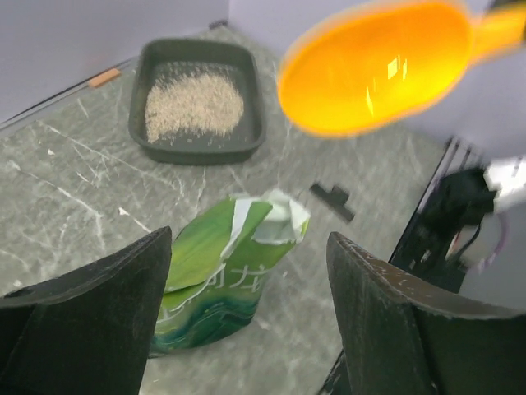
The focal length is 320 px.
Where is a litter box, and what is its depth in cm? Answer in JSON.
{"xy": [186, 57], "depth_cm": 78.1}
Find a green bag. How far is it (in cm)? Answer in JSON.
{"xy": [225, 253], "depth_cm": 22.6}
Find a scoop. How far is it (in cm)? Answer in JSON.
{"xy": [376, 63], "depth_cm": 18.2}
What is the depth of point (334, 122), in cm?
17.3
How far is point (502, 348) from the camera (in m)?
0.046
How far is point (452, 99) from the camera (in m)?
0.736
